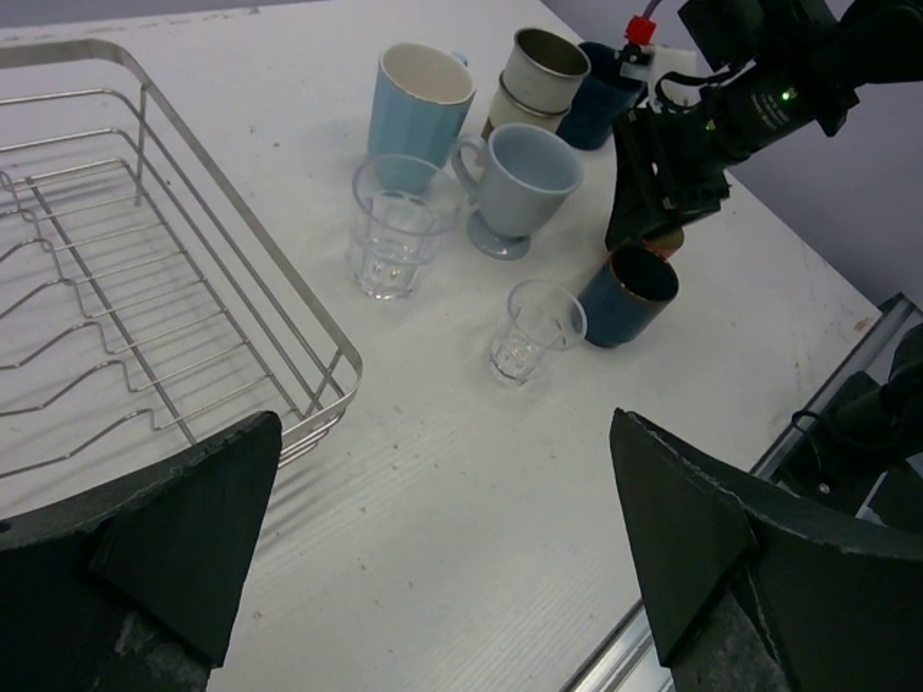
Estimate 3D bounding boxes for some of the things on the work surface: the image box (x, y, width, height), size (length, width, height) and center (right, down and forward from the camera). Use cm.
1. clear glass cup: [490, 280, 97, 105]; [6.5, 6.2, 5.5]; [5.4, -1.0, 45.5] cm
2. clear glass cup: [348, 154, 119, 144]; [9.8, 7.9, 8.7]; [-5.0, -9.6, 45.4] cm

